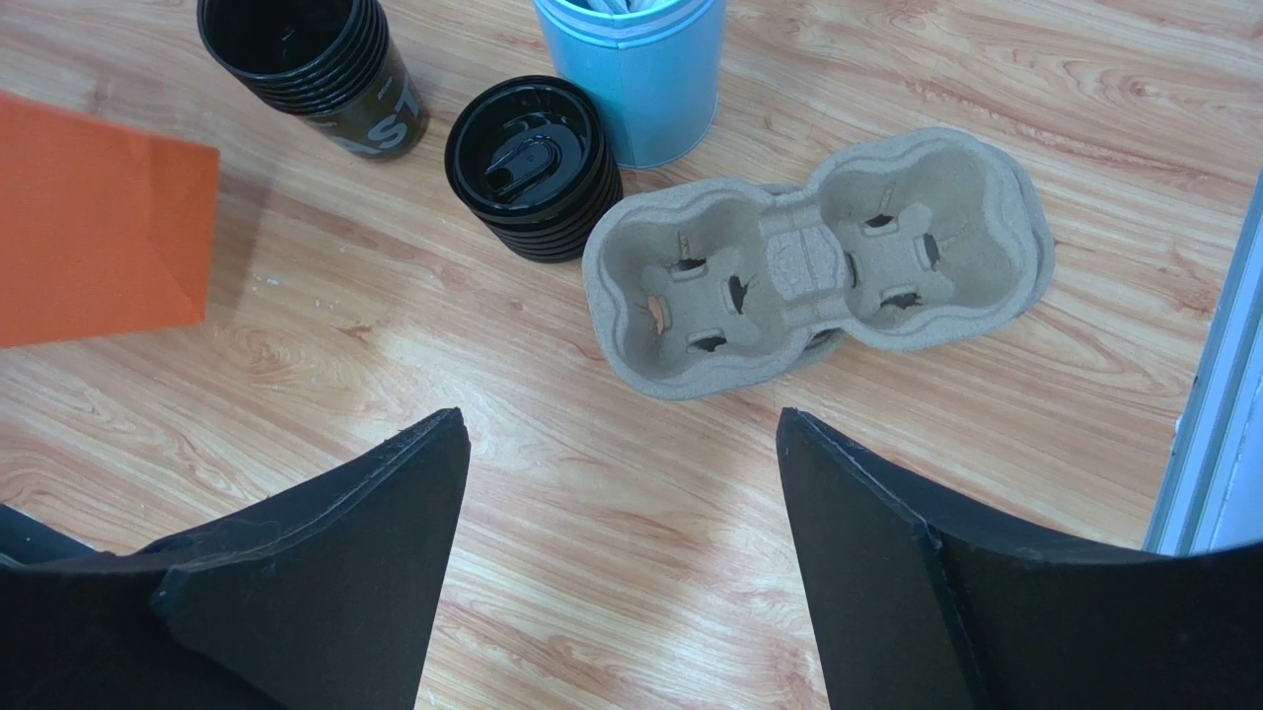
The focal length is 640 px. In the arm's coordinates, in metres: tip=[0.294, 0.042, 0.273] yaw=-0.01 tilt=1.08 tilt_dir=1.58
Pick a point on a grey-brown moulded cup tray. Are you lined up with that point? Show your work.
Grey-brown moulded cup tray: at (892, 254)
Spot straight below the gripper: (645, 460)
Gap right in the picture: about 0.138 m
Gap up in the picture: about 0.107 m
Picture right, in the arm's axes = (cos(yaw), sin(yaw)) = (cos(-0.01), sin(-0.01)) = (1.000, -0.010)
Picture up, in the arm's axes = (-sin(yaw), cos(yaw)) = (0.010, 1.000)
Move = gap right * picture right + gap up * picture up = 0.138 * (1.000, -0.010) + 0.107 * (0.010, 1.000) = (0.139, 0.106) m
Goal = tip + move = (0.294, 0.042) + (0.139, 0.106) = (0.433, 0.148) m
Distance to move = sqrt(0.139^2 + 0.106^2) = 0.175 m
Lined up (within 0.02 m)? 0.175 >= 0.02, so no
